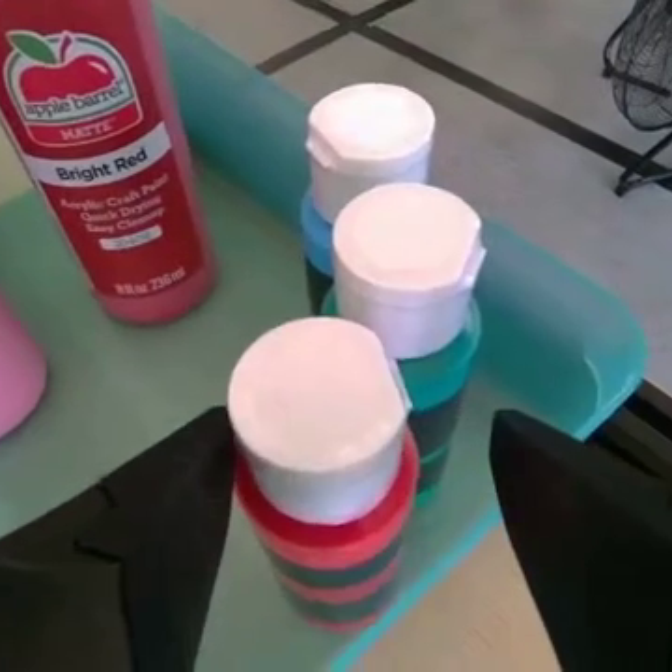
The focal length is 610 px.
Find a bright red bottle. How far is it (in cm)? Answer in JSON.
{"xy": [83, 150], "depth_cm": 16.1}
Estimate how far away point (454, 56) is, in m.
1.798
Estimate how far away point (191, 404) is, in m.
0.205
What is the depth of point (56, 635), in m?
0.046
